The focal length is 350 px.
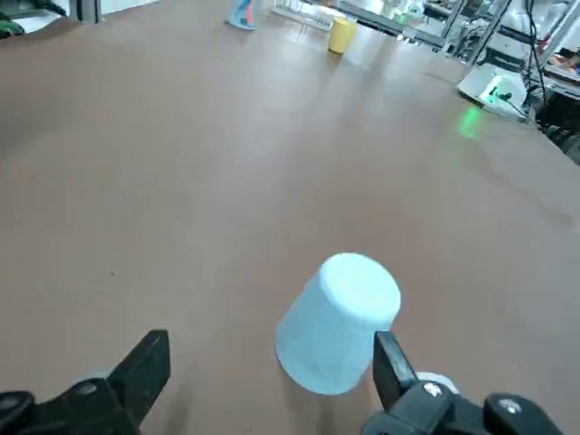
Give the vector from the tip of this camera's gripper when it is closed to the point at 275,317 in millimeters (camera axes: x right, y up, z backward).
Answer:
(-5, -26, -128)

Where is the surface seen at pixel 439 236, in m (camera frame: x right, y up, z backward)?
(0.185, -0.018, -0.441)

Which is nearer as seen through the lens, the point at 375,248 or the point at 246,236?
the point at 246,236

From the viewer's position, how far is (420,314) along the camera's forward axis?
329 mm

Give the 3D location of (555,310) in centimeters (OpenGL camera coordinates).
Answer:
(29.5, -9.8, -39.0)

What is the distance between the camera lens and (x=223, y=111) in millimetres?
545

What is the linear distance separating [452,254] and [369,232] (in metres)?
0.107

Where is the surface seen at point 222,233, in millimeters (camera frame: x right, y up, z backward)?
(-67, -10, -340)

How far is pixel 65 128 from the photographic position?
399mm

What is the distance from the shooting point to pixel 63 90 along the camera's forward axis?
1.518 ft

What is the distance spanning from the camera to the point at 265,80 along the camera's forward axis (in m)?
0.707

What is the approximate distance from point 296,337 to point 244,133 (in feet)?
1.125

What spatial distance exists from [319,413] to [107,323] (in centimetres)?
15.8

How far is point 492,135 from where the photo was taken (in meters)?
0.852

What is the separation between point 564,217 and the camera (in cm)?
59.2

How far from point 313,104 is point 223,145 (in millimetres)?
274

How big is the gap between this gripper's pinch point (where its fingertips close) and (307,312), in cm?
7.8

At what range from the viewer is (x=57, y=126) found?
39.8 cm

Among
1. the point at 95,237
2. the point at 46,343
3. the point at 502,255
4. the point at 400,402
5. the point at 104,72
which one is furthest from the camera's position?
the point at 104,72

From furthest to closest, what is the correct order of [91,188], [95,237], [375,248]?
[375,248] > [91,188] > [95,237]

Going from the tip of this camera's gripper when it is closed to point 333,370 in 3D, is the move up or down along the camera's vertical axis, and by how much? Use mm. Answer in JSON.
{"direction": "down", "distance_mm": 49}

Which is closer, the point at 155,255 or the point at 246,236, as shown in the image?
the point at 155,255

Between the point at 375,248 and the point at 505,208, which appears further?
the point at 505,208

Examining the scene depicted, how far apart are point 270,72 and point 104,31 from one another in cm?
33.0

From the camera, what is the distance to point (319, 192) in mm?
442

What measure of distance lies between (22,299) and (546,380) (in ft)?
1.394

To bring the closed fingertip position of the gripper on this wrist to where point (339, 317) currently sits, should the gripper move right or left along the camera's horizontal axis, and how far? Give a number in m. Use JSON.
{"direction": "right", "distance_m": 0.037}
